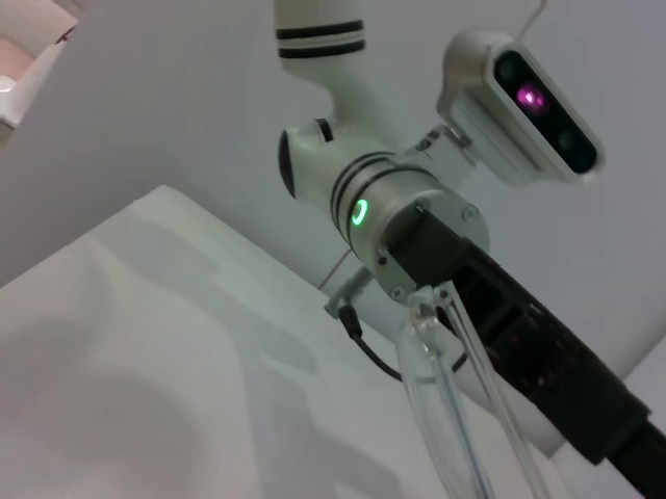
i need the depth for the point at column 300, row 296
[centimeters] Roughly 69.6 cm.
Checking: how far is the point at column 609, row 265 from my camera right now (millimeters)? Somewhere near 753 mm.
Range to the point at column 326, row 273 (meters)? About 0.761 m.
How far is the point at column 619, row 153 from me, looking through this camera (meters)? Around 0.711 m.
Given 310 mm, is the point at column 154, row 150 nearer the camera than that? no
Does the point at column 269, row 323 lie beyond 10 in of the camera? yes
